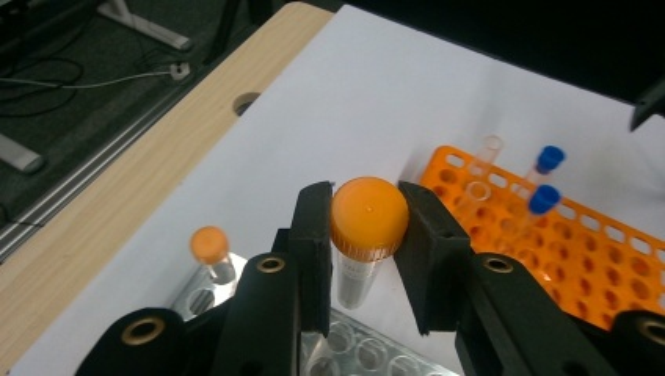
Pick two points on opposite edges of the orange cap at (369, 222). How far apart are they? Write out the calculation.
Real size ≈ 2.3 cm
Edge pixels: (369, 177), (369, 260)
Size in pixels = 260 − 177 = 83 px
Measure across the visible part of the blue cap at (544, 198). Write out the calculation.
Real size ≈ 2.1 cm
Edge pixels: (535, 213), (553, 187)
Size in pixels = √((553 − 535)² + (213 − 187)²) = 32 px
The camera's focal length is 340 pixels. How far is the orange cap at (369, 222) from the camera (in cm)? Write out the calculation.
Distance from the camera = focal length × real size ÷ size in pixels = 340 × 2.3 ÷ 83 = 9.4 cm
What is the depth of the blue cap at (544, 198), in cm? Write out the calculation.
Distance from the camera = focal length × real size ÷ size in pixels = 340 × 2.1 ÷ 32 = 22.3 cm
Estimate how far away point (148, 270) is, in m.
0.310
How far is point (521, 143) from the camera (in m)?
0.421
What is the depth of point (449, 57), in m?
0.499
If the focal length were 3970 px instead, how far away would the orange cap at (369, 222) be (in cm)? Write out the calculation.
Distance from the camera = focal length × real size ÷ size in pixels = 3970 × 2.3 ÷ 83 = 110.0 cm
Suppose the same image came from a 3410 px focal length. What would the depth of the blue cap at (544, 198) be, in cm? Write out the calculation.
Distance from the camera = focal length × real size ÷ size in pixels = 3410 × 2.1 ÷ 32 = 223.8 cm
